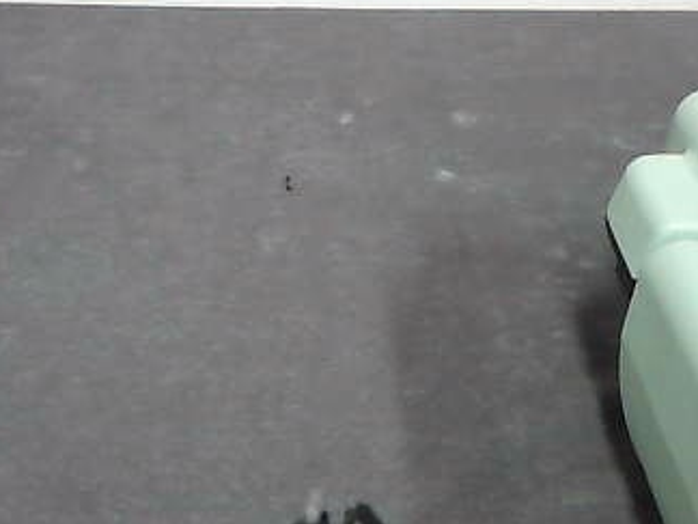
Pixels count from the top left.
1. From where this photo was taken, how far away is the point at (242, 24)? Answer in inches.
Approx. 26.1 in
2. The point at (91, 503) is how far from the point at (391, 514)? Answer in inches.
Approx. 3.4 in
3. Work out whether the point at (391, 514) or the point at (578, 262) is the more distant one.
The point at (578, 262)
